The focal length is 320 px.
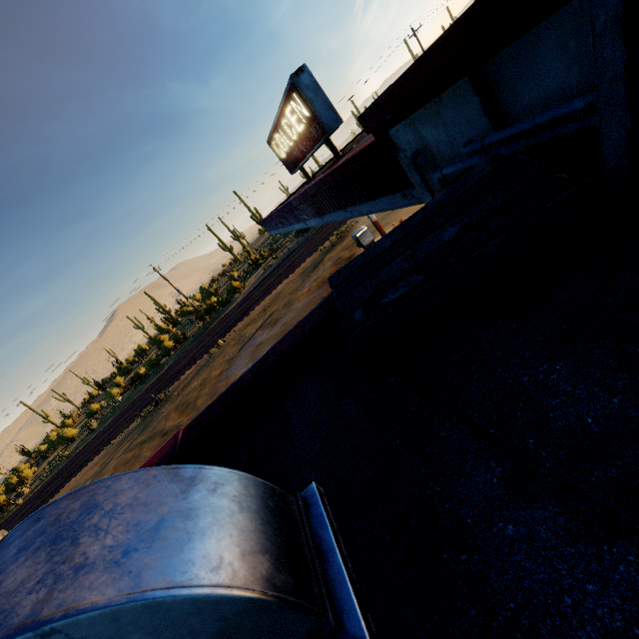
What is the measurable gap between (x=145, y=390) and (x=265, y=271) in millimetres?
17177

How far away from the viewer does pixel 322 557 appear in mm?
931

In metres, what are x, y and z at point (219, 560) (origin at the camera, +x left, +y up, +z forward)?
(0.23, -0.55, 0.73)

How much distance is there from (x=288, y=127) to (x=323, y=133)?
7.19ft

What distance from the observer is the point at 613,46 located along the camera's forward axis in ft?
3.55

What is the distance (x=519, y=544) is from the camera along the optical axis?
0.72 m

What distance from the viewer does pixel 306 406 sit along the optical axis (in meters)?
1.73

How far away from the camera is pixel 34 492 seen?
1260 inches

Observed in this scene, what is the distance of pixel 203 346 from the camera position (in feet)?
90.5

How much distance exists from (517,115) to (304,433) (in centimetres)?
219

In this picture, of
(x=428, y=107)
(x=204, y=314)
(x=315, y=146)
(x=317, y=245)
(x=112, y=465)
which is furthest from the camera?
(x=204, y=314)

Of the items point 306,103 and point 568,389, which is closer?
point 568,389

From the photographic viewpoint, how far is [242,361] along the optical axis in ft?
57.9

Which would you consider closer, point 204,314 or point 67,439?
point 204,314

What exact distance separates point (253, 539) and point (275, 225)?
12547mm

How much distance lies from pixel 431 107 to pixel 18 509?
46.1m

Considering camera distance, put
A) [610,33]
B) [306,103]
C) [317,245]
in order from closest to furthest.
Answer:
[610,33], [306,103], [317,245]

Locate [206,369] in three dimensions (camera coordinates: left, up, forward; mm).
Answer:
(7581, -3373, 21375)

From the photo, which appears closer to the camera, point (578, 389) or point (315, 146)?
point (578, 389)

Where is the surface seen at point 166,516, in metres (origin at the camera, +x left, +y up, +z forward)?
(0.38, -0.49, 0.80)

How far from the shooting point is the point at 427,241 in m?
1.68

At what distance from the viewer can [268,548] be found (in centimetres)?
82

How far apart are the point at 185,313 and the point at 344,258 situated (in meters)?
50.9
